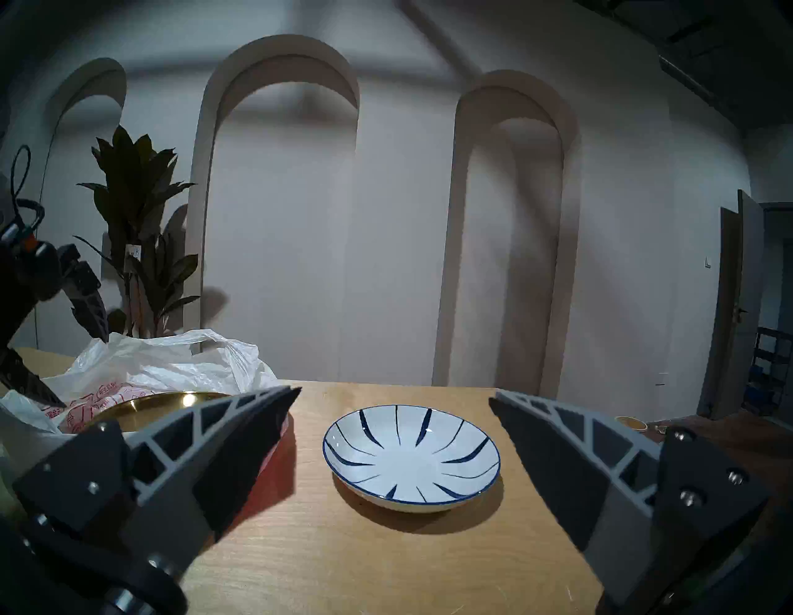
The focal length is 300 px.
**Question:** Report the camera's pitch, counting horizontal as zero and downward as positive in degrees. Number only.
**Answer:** 6

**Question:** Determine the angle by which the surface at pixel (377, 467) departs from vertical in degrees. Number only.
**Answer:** 87

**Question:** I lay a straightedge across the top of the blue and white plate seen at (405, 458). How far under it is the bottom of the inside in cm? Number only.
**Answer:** 3

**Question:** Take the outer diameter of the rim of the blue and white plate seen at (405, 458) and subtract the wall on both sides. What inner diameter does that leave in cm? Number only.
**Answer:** 20

